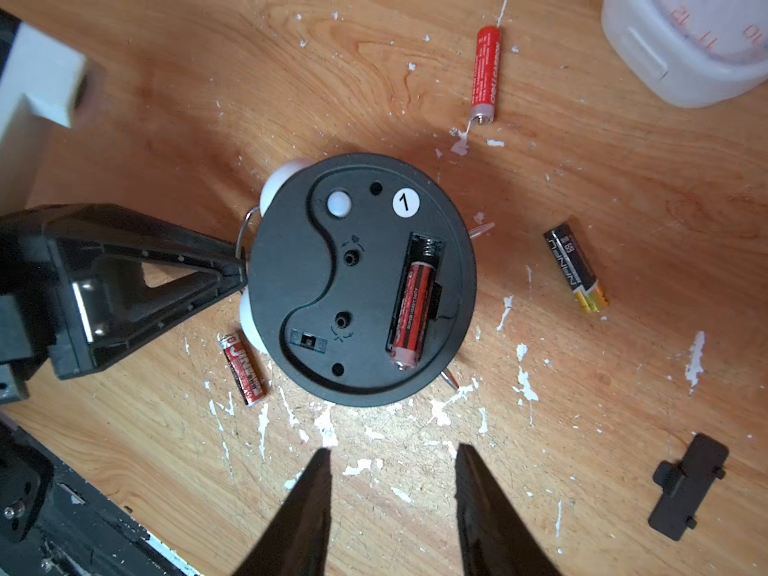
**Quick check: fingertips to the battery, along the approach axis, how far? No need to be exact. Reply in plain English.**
Estimated 7 centimeters.

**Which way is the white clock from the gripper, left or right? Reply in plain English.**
Right!

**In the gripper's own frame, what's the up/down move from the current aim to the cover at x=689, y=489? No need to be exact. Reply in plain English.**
Around 9 centimeters down, I think.

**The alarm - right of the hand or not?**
No.

